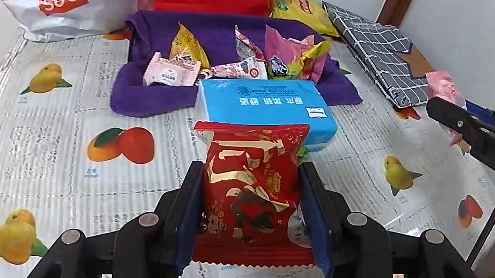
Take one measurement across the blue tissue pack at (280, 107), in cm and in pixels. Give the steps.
Actual span ≈ 17.1 cm
Edges: (199, 83), (336, 124)
Span in pixels = √((336 − 199)² + (124 − 83)²) = 143 px
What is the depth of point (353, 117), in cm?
41.6
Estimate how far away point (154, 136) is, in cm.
30.4
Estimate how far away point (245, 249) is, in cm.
9.0
